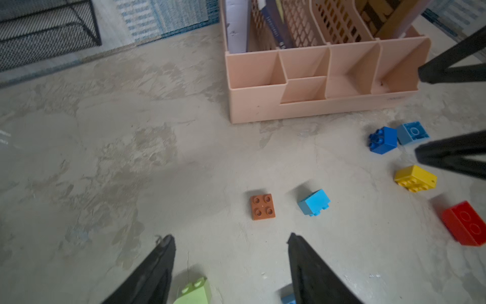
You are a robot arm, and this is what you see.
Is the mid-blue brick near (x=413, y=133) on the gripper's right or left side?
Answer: I'm going with right.
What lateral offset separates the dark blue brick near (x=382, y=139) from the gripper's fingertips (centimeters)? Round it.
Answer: 24 cm right, more or less.
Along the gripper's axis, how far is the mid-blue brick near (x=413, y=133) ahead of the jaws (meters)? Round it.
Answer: Close to 0.20 m.
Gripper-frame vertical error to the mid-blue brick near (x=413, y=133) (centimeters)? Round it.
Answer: It's 2 cm down in the gripper's frame.
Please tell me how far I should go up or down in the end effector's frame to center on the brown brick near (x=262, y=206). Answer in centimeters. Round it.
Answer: Move 9 cm down.
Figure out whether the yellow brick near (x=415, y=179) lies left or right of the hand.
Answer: Right, that's it.
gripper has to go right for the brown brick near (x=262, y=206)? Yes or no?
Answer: yes
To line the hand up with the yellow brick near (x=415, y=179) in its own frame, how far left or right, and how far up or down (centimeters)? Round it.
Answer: Go 26 cm right and 6 cm down.
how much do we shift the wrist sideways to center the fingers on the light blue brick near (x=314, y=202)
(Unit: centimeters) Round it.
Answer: Should be 11 cm right.
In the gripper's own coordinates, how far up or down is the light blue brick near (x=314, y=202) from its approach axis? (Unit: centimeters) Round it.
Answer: Move 8 cm down.
